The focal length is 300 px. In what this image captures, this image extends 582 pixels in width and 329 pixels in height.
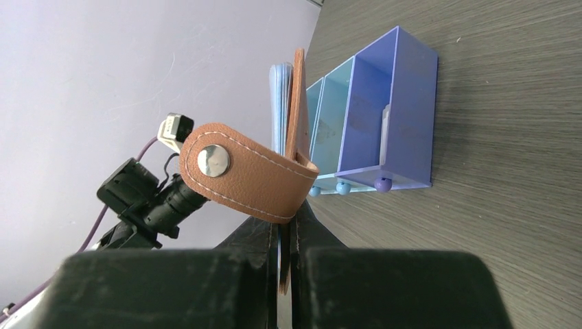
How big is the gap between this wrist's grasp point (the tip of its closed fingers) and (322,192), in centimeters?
34.3

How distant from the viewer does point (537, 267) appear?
0.216 m

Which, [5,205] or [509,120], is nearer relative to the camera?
[509,120]

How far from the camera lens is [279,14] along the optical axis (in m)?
0.780

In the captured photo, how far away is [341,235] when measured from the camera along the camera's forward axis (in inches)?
16.96

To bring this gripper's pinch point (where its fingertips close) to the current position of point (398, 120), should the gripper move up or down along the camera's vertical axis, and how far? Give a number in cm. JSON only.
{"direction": "up", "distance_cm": 6.2}

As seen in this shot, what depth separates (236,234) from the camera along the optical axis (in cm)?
9.1

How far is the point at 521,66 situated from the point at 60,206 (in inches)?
34.49

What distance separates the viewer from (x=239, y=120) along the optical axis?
796 millimetres

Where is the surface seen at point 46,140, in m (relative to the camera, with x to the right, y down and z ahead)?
(-0.545, -0.056, 0.650)

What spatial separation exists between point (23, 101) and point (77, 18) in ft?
0.690

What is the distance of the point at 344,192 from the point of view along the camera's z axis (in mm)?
393

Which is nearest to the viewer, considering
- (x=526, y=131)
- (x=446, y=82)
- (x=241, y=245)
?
(x=241, y=245)

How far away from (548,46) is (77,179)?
33.56 inches

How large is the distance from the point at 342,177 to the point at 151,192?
0.273 m

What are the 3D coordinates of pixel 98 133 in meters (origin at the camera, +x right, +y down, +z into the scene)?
(-0.451, -0.075, 0.683)

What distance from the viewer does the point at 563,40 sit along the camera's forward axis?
0.789ft

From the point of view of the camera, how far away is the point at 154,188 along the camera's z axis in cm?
43.0

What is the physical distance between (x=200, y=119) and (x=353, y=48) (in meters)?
0.421

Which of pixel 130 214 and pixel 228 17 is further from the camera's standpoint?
pixel 228 17

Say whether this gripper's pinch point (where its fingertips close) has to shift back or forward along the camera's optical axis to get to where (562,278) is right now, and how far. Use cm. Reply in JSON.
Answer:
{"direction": "forward", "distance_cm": 5.2}

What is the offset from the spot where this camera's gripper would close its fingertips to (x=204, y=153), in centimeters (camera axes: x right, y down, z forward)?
(-2.1, -2.0, -6.7)

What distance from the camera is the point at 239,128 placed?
80.0cm

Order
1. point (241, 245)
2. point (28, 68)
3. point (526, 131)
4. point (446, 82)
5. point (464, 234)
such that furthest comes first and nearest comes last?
point (28, 68) > point (446, 82) > point (464, 234) > point (526, 131) > point (241, 245)

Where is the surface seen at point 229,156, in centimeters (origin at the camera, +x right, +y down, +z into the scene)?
(-1.8, -0.2, 8.3)

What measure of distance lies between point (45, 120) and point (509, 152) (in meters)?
0.829
